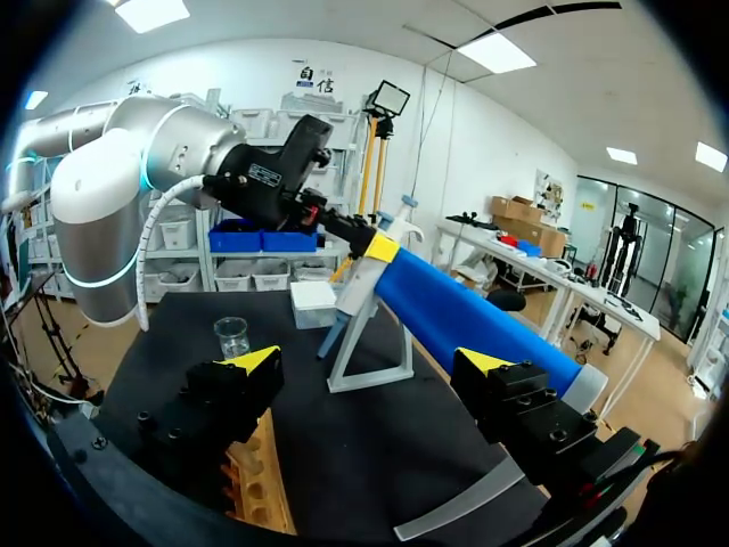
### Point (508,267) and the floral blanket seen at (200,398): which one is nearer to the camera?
I can't find the floral blanket in this picture.

### Between point (361,309) and point (383,188), how much farther out is the latter? [feet]
Point (383,188) is farther by 6.8 ft.

### The stand seen at (371,380) is how far from the camera? [feet]
The stand seen at (371,380) sits about 1.3 ft away.

### What depth does the camera see point (296,339) at? [feet]
I'd estimate 1.7 ft.

